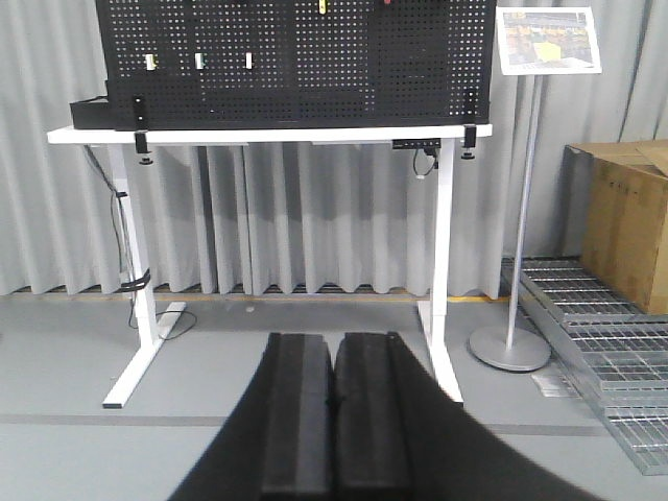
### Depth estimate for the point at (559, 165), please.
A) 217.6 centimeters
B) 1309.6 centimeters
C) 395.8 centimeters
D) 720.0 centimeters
A)

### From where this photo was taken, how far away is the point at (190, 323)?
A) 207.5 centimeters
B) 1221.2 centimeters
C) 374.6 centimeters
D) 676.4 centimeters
A)

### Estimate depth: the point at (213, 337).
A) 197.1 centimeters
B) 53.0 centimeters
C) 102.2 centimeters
A)

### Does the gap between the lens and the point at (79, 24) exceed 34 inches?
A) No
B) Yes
B)

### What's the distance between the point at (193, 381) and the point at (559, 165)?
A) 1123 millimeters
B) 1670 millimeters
B)

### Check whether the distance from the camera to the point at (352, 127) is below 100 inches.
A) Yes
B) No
A)

